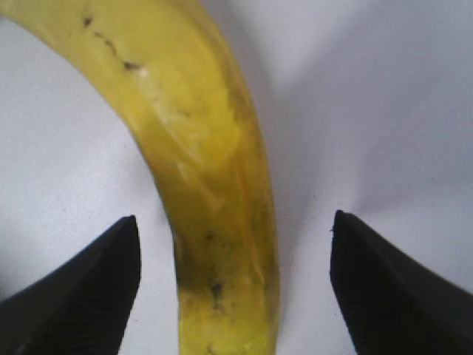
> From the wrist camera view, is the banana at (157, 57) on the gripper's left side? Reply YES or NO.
YES
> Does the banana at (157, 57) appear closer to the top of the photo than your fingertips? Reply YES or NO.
YES
